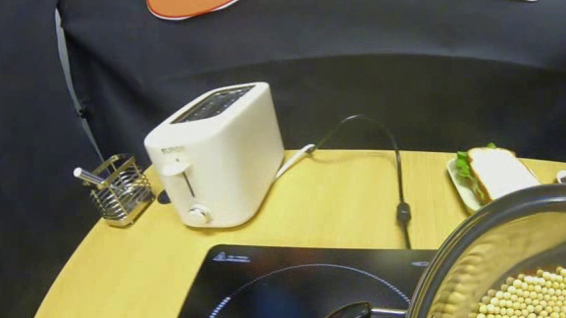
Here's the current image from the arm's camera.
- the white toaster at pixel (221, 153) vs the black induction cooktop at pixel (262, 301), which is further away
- The white toaster sits farther back.
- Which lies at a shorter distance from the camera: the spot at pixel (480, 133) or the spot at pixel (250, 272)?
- Closer: the spot at pixel (250, 272)
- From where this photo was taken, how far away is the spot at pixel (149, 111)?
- 687mm from the camera.
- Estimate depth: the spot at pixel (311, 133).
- Approximately 632mm.
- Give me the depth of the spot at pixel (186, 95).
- I'd estimate 648mm.
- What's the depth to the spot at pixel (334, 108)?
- The camera is 594mm from the spot at pixel (334, 108).
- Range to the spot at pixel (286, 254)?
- It's 293mm away.
